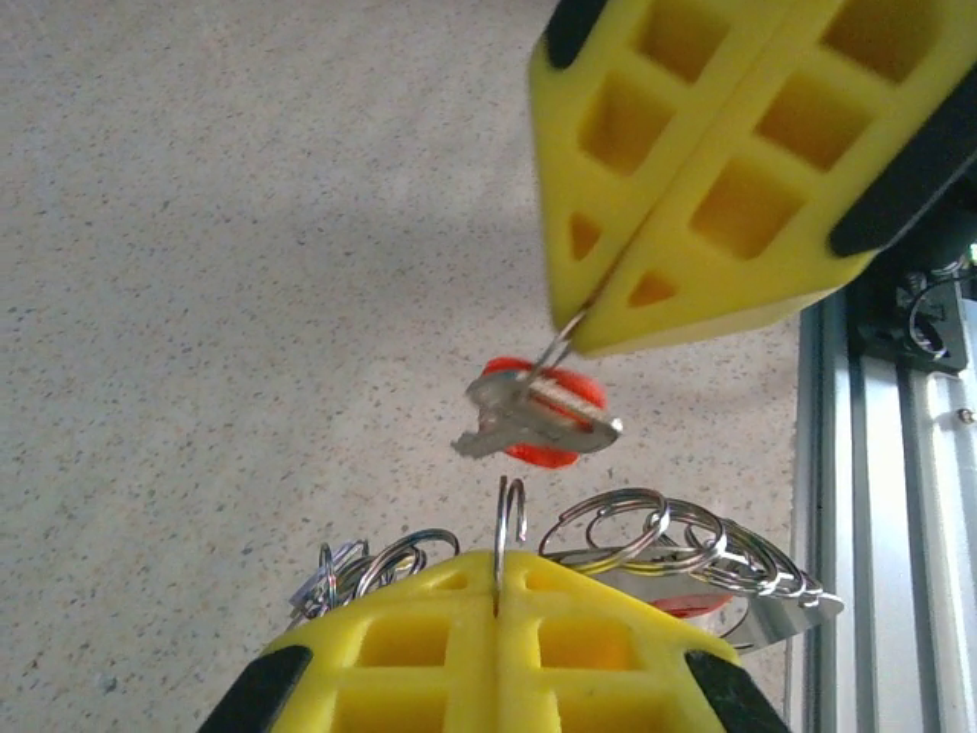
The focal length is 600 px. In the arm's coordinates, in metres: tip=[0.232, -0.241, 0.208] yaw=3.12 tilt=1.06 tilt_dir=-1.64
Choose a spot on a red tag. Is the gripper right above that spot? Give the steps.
Red tag: pixel (545, 455)
Where the gripper would land: (459, 693)
Gap right in the image ≈ 0.010 m
Gap up in the image ≈ 0.023 m
Image right, in the arm's axes = (cos(yaw), sin(yaw)) = (cos(3.12), sin(3.12)) = (-1.000, 0.022)
Image up, in the arm's axes = (-sin(yaw), cos(yaw)) = (-0.022, -1.000)
Move = gap right × image right + gap up × image up = 0.010 × (-1.000, 0.022) + 0.023 × (-0.022, -1.000) = (-0.011, -0.023) m
Target = tip + move = (0.232, -0.241) + (-0.011, -0.023) = (0.221, -0.264) m
Length of the move = √((-0.011)² + (-0.023)²) = 0.025 m
Lined up (within 0.02 m)? 0.025 ≥ 0.02, so no
